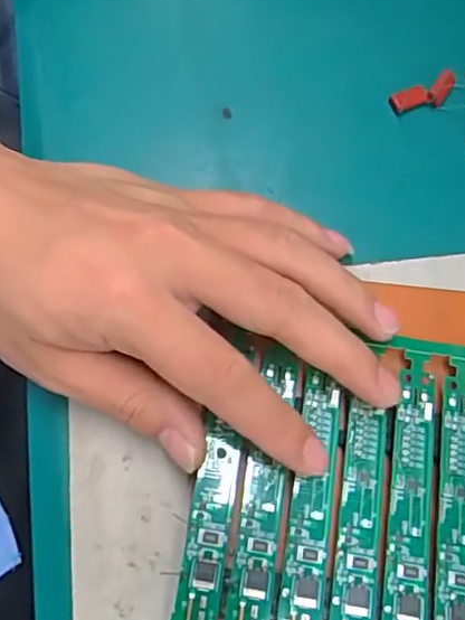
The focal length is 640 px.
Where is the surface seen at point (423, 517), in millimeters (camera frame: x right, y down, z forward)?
(65, 71, 221)

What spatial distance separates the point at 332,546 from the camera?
0.22 m

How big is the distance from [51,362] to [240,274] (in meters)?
0.07

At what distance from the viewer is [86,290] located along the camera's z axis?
0.20 meters

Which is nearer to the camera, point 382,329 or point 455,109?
point 382,329

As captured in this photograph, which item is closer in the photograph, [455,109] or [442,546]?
[442,546]

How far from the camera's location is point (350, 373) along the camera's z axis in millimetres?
216

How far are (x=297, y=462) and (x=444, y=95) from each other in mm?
181

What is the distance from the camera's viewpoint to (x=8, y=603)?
40.1 centimetres

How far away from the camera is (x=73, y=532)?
0.23m

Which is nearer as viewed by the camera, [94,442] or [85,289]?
[85,289]

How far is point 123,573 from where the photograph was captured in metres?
0.23

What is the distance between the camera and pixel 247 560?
0.705 feet

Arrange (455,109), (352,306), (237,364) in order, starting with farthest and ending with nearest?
(455,109), (352,306), (237,364)

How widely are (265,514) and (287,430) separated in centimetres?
3.5

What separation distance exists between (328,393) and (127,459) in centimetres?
7.7

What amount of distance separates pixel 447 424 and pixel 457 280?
0.204 feet

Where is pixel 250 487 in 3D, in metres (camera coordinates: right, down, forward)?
(0.006, 0.061, 0.222)

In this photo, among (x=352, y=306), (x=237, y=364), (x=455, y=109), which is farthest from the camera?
(x=455, y=109)

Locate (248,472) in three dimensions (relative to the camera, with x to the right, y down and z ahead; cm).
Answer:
(0.6, 5.6, 22.2)

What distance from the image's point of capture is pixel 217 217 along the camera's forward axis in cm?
22.8

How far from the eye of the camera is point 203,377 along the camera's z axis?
0.20m
